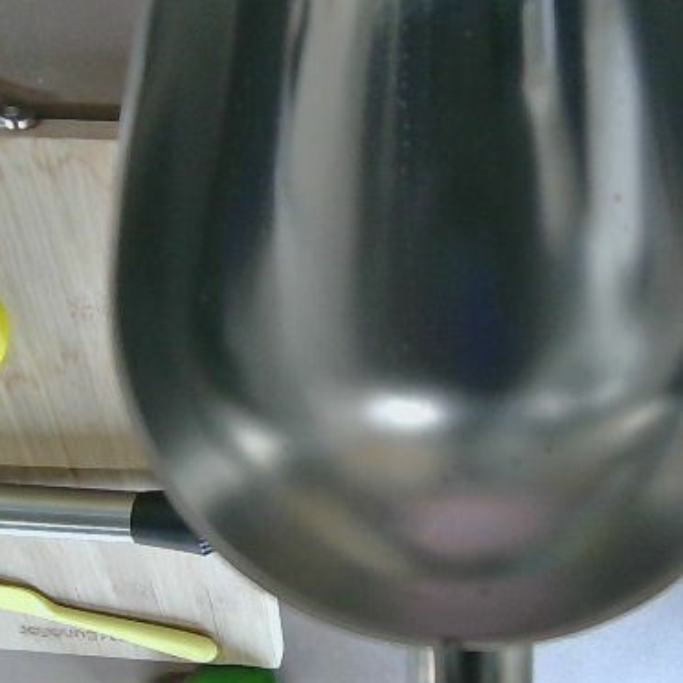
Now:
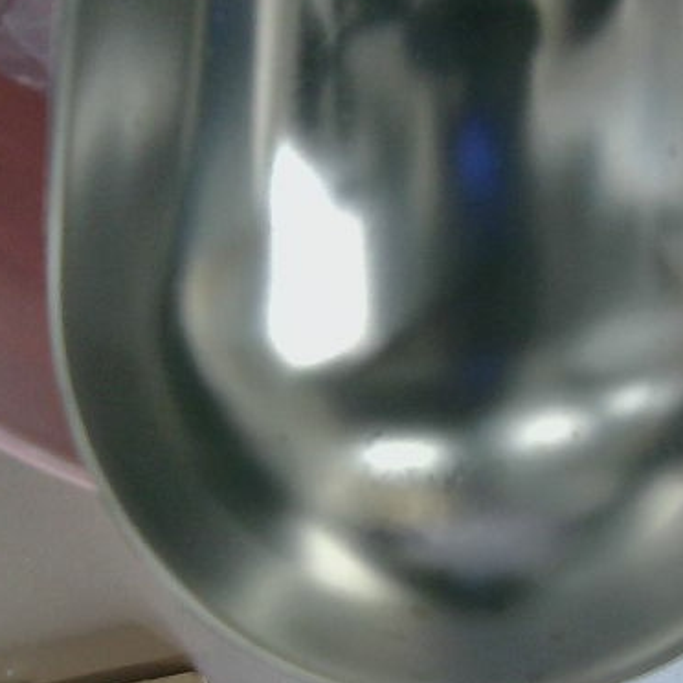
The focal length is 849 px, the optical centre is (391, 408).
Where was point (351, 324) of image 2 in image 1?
out of view
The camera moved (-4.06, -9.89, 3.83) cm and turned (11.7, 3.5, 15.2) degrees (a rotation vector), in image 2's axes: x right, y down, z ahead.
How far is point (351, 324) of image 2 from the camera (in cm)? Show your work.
Same point in image 1: out of view, so can't triangulate
Depth by eye ≈ 11.3 cm
